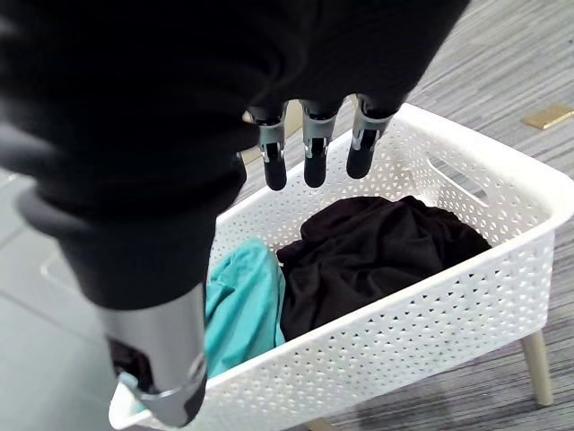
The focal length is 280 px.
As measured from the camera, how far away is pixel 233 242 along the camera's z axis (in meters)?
0.498

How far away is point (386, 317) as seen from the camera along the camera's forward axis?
0.734ft

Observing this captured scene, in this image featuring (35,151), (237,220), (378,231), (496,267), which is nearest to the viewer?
(35,151)

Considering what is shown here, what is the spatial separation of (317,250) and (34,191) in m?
0.363

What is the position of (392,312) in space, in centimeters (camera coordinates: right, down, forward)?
(9.2, 6.4, 22.1)

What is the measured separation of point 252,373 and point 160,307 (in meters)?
0.211

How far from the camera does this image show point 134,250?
61 mm

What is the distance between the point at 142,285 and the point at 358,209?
15.06 inches

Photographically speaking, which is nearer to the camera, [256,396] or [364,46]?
[364,46]

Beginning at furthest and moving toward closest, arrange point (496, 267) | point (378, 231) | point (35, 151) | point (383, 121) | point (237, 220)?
point (237, 220), point (378, 231), point (496, 267), point (383, 121), point (35, 151)

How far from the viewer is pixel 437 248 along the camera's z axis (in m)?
0.316

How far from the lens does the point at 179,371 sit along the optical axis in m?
0.085

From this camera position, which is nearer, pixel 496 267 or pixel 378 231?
pixel 496 267

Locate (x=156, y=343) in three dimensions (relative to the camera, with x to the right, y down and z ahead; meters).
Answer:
(-0.032, 0.031, 0.077)

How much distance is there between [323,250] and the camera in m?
0.393

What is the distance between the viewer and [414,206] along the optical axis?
1.215 feet

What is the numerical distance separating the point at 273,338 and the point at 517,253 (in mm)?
246

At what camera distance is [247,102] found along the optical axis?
6.0cm

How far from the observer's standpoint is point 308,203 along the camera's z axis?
472 mm

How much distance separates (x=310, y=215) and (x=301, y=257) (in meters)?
0.089

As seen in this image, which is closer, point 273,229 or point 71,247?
point 71,247

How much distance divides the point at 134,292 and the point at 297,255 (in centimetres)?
36.4

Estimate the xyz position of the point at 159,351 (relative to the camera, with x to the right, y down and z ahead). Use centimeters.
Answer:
(-3.2, 3.4, 7.9)
